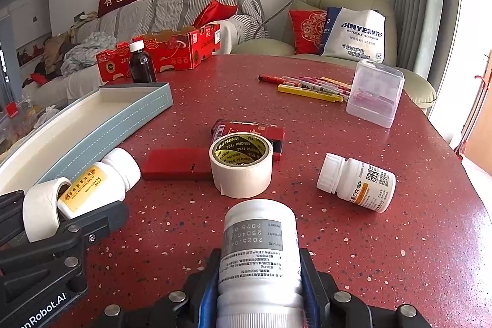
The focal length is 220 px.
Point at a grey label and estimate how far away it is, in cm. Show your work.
Location: (249, 234)
Endpoints: (223, 238), (281, 233)
Size in pixels = √((281 - 223)² + (238 - 233)²) = 58 px
Actual size ≈ 2.7 cm
Distance from the camera = focal length × actual size / size in pixels = 220 × 2.7 / 58 = 10.2 cm
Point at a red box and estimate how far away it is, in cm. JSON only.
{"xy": [181, 50], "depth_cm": 39.1}
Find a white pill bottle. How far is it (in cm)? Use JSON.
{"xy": [261, 314], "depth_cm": 7.4}
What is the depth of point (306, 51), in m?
1.031
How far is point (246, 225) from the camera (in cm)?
10.0
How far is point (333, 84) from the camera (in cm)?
34.0
